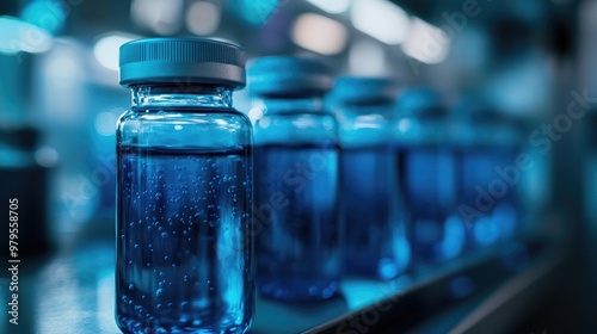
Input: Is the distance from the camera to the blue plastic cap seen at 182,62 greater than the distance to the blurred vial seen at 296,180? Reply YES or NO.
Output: NO
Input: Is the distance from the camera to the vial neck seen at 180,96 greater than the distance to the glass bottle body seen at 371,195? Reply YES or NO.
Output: NO
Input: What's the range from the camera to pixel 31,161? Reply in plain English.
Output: Roughly 259mm.
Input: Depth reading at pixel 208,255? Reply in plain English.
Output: Close to 177mm.
